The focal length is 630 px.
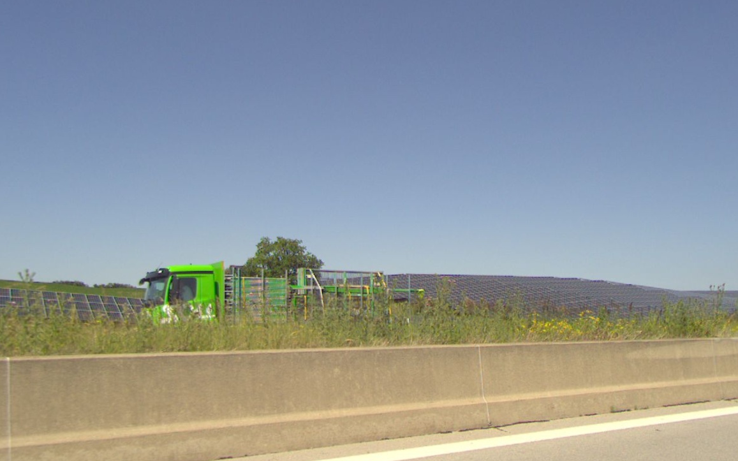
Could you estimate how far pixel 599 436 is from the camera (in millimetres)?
6564

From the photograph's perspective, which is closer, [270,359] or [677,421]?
[270,359]

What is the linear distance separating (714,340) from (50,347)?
32.1ft

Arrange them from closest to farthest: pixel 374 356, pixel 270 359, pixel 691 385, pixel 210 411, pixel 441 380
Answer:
pixel 210 411
pixel 270 359
pixel 374 356
pixel 441 380
pixel 691 385

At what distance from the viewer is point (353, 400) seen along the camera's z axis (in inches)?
253

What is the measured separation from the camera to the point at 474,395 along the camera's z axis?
7.33 metres

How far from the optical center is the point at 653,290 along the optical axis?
12557mm

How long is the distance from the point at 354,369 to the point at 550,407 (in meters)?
2.95

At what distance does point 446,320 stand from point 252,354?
11.9 feet

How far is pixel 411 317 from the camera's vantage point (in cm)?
826

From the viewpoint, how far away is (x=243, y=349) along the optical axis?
5863 mm

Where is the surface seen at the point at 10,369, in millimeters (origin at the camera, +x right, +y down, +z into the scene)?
(-2829, 1048, 4733)

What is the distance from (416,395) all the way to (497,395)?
3.79 feet

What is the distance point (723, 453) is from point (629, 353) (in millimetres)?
2972

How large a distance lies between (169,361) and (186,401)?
380 millimetres

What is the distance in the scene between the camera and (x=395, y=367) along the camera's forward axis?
6.78 meters

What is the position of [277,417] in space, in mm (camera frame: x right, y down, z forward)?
(-886, 1732, 5889)

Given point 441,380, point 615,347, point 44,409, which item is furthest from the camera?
point 615,347

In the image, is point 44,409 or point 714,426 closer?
point 44,409

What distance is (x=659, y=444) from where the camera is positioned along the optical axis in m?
6.37

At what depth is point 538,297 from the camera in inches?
470

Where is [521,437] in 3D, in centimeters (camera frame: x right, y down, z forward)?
(158, 207, 644)
